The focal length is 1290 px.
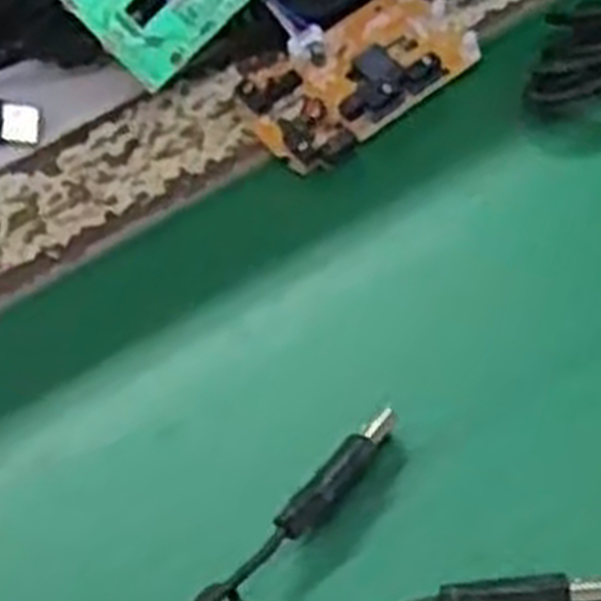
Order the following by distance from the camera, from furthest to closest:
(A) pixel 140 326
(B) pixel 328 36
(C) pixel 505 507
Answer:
(B) pixel 328 36 > (A) pixel 140 326 > (C) pixel 505 507

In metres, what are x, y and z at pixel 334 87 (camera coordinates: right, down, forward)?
(0.012, -0.073, 0.455)

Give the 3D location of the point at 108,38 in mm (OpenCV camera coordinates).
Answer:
(-63, -87, 448)

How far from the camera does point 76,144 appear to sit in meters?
0.464

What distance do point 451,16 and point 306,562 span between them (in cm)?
21.0

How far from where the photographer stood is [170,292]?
42.4cm

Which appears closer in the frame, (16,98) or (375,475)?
(375,475)

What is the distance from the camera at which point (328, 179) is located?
1.440 ft

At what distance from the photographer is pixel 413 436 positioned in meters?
0.388

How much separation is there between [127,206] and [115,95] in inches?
1.96

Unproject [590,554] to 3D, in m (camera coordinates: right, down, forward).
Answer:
(0.082, 0.072, 0.358)

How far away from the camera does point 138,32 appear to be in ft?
1.471

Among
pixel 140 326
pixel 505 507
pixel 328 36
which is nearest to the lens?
pixel 505 507

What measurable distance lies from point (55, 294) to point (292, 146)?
0.093 meters

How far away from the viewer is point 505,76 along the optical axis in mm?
453

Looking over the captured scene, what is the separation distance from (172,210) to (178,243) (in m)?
0.015

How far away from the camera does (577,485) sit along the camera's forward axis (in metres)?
0.372

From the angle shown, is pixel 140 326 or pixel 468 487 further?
pixel 140 326

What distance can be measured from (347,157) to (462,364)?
0.086 meters

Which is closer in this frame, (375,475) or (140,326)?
(375,475)

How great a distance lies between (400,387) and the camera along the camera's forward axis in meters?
0.399

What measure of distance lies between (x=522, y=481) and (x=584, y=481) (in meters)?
0.018

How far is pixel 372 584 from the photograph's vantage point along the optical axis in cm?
35.9
